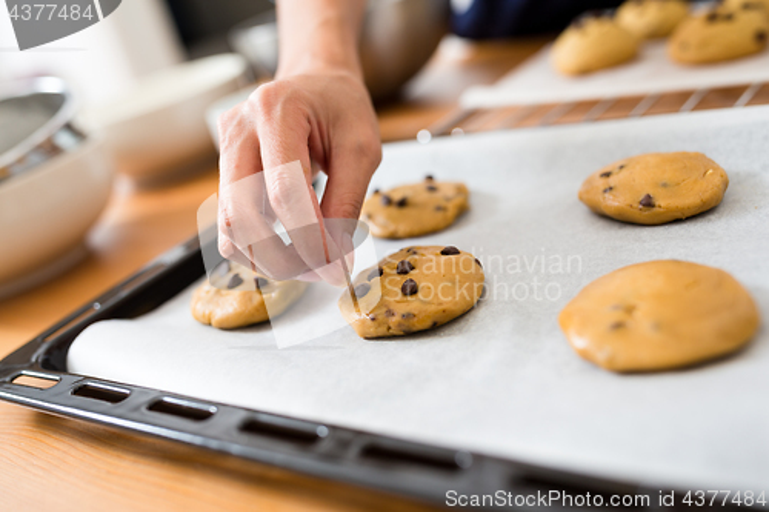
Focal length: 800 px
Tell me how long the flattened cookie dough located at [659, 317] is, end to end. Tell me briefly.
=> Tip to tip, the flattened cookie dough located at [659, 317] measures about 7.8 cm.
